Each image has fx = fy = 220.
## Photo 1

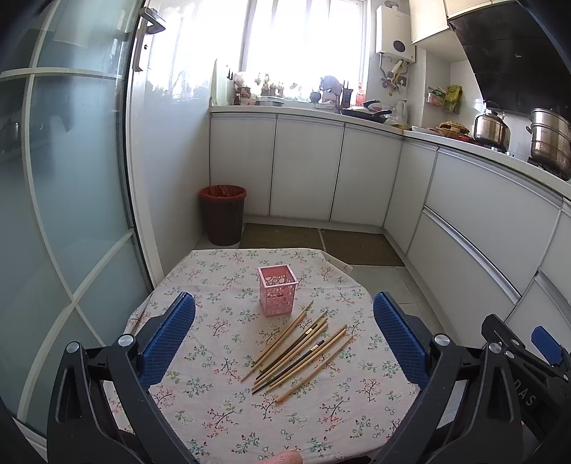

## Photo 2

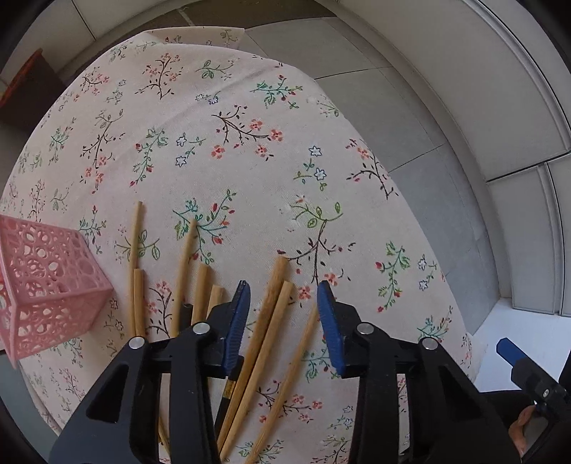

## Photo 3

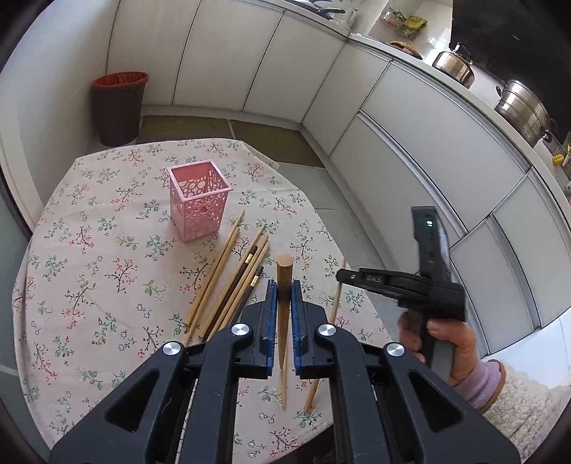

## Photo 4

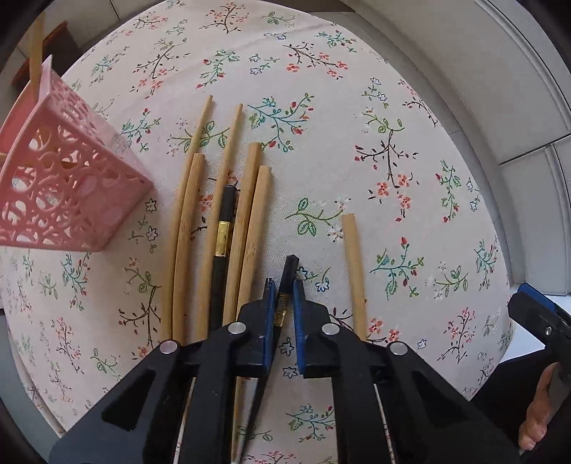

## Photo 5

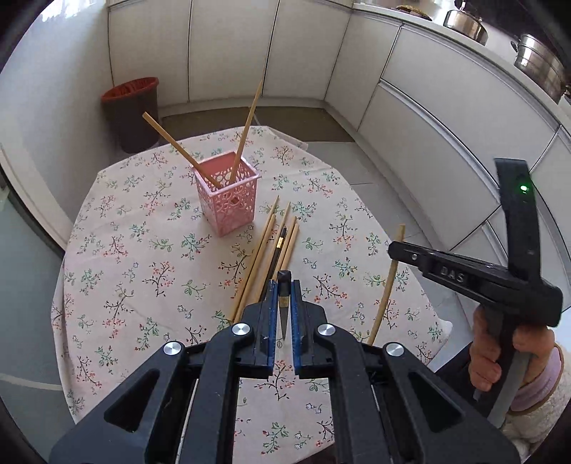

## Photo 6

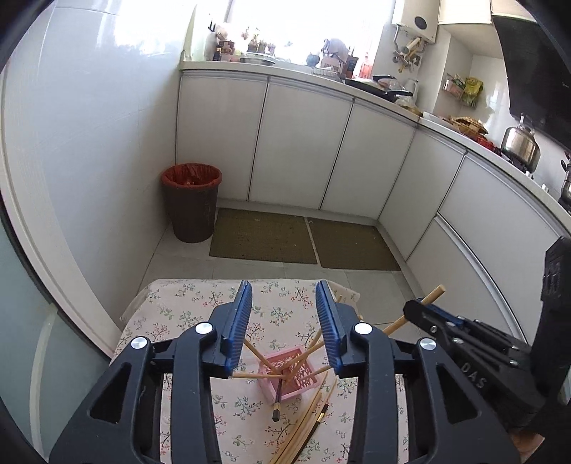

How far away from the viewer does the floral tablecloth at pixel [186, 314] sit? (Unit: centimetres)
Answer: 42.1
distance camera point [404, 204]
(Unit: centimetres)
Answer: 107.5
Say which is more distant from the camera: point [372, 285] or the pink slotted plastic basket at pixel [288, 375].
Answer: point [372, 285]
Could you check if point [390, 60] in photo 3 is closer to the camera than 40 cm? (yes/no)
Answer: No.
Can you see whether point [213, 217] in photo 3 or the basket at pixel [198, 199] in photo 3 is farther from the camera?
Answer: point [213, 217] in photo 3
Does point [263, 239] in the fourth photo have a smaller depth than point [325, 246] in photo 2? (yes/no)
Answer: Yes.
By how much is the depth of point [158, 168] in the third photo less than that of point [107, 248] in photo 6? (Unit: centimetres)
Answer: 7.9
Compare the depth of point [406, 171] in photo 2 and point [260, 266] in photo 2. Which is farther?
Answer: point [406, 171] in photo 2
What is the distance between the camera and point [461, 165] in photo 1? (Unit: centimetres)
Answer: 68.7
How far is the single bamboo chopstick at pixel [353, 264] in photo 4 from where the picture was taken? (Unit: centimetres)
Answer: 12.9
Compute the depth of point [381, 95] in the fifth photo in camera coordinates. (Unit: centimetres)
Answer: 79.0
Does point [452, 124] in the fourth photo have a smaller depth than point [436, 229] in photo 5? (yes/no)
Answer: Yes.
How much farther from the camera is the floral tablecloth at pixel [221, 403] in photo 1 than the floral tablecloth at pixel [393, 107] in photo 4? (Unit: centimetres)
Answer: 15.3
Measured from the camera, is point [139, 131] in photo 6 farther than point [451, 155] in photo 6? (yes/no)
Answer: No.
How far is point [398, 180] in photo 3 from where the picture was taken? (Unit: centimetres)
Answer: 78.0
